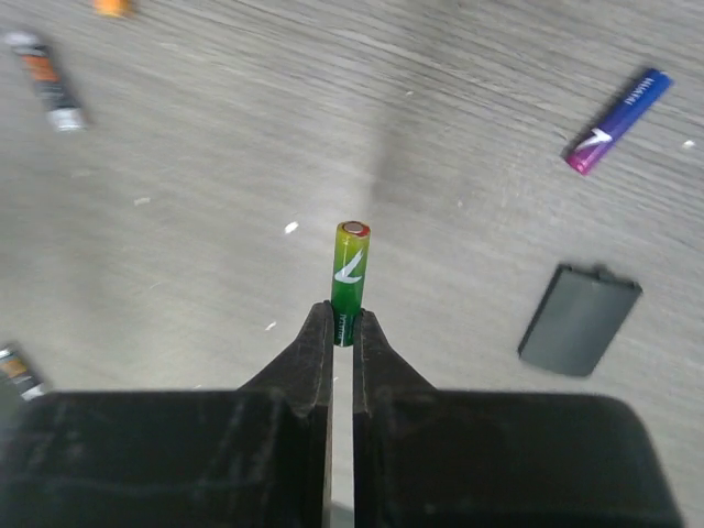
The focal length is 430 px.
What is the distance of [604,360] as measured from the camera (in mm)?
219

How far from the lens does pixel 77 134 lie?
0.690ft

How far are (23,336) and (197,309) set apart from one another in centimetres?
13.4

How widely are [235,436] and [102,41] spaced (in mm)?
217

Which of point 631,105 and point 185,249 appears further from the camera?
point 185,249

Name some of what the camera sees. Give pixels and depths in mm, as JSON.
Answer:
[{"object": "green battery", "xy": [351, 278], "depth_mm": 138}, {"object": "blue-purple battery", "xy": [618, 106], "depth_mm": 162}]

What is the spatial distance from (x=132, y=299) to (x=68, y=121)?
0.335 feet

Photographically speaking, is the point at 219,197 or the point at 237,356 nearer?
the point at 219,197

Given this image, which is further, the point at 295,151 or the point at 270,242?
the point at 270,242

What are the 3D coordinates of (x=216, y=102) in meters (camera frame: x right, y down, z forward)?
(-0.062, -0.072, 0.193)

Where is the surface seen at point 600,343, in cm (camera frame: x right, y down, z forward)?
(12.1, 3.9, 21.0)

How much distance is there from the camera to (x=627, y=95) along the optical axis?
0.525 ft

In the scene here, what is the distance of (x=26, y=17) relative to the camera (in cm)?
18.9

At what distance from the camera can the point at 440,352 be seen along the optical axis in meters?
0.233

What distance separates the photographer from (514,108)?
17.4 cm

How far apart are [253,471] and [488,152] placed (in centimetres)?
17.3

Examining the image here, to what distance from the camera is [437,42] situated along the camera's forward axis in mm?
168

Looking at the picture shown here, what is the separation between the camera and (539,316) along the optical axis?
8.25 inches
